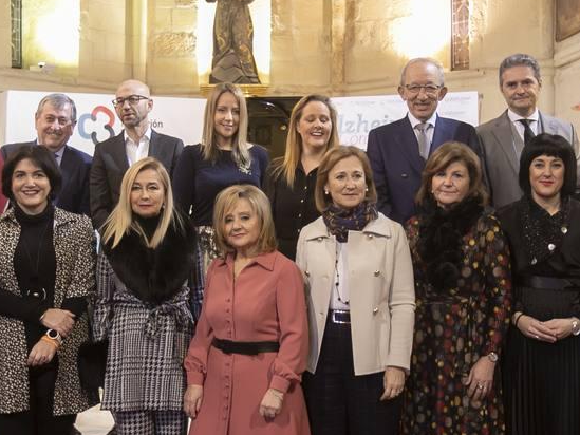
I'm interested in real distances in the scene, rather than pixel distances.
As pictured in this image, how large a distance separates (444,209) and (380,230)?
0.82ft

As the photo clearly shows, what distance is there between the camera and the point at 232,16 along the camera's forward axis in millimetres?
12019

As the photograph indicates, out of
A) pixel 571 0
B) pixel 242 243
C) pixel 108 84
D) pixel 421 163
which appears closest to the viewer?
pixel 242 243

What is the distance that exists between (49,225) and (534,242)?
176 centimetres

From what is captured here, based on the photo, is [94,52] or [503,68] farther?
[94,52]

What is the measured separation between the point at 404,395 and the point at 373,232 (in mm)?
633

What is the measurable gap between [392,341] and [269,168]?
1.01 meters

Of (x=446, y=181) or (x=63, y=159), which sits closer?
(x=446, y=181)

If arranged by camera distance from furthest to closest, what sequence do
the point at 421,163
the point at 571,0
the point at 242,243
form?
the point at 571,0 > the point at 421,163 > the point at 242,243

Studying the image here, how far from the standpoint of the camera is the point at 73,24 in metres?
12.3

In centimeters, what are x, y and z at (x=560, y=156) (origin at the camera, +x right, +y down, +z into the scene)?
(97, -22, 334)

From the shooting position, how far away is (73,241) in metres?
3.32

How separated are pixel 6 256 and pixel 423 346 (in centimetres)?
156

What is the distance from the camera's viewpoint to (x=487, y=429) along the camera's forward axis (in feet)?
11.1

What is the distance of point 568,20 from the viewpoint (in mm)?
10875

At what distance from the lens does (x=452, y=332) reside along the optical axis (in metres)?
3.35

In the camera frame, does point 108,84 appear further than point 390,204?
Yes

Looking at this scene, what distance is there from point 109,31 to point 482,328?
10.3 m

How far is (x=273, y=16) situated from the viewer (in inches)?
527

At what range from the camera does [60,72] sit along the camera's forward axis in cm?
1221

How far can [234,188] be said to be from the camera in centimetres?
328

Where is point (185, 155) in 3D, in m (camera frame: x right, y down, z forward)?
(-0.45, -0.27, 3.90)

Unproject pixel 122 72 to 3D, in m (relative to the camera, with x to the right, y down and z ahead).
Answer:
(-2.39, -2.06, 12.85)
